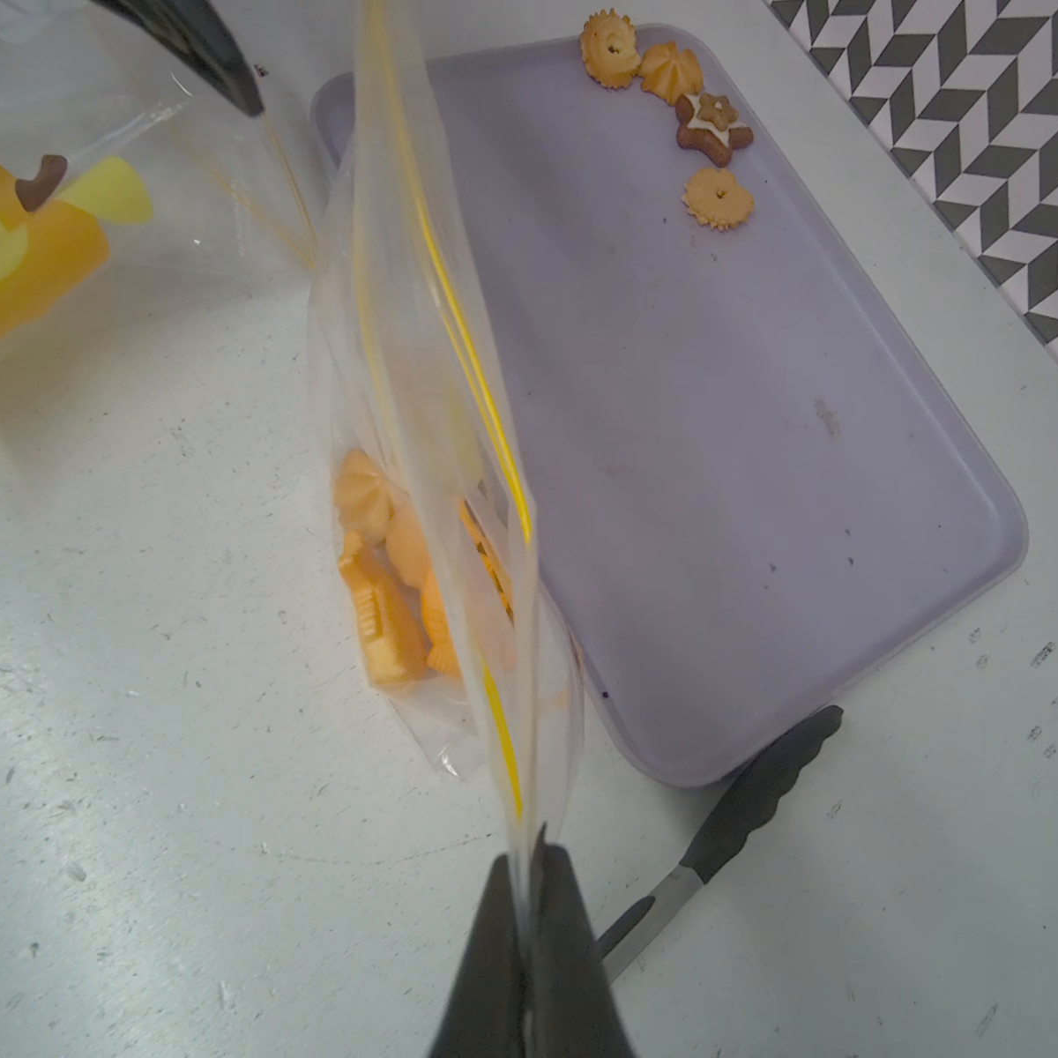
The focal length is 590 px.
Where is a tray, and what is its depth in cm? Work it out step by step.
Pixel: (704, 413)
Endpoints: (435, 58), (856, 677)
Apparent size = sqrt((856 - 435)**2 + (677 - 58)**2) = 749 px
Actual size ~ 42.5 cm
Distance from the camera = focal length * actual size / apparent size = 590 * 42.5 / 749 = 33.5 cm
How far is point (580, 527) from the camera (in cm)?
29.6
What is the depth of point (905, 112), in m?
0.430
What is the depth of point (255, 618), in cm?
24.7
